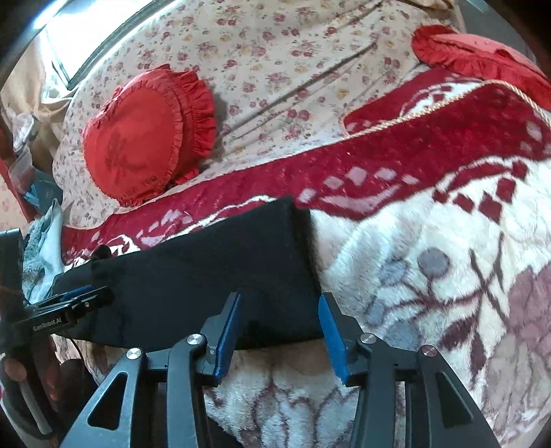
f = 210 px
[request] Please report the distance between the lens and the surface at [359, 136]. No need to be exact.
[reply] Close to 0.23 m.
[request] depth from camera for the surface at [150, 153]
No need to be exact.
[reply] Roughly 0.36 m from the viewpoint.
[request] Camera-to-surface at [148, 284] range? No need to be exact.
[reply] The surface at [148, 284] sits about 0.18 m away.
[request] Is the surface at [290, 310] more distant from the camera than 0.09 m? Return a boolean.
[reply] True
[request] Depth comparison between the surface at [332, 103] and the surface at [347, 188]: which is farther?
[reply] Farther: the surface at [332, 103]
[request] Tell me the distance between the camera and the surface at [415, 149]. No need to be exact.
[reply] Close to 0.19 m.
